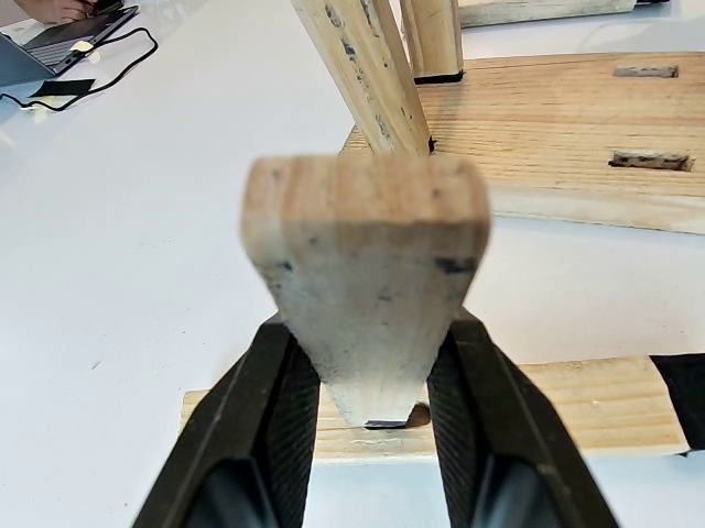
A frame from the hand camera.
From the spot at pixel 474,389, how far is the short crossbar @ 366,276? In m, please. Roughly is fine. It comes to 0.03 m.
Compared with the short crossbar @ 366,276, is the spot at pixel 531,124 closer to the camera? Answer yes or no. no
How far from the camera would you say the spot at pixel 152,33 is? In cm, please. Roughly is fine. Looks like 55 cm.
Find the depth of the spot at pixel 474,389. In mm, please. The spot at pixel 474,389 sits about 59 mm away.
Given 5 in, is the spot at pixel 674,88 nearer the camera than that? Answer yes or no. no
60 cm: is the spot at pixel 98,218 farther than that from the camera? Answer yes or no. no
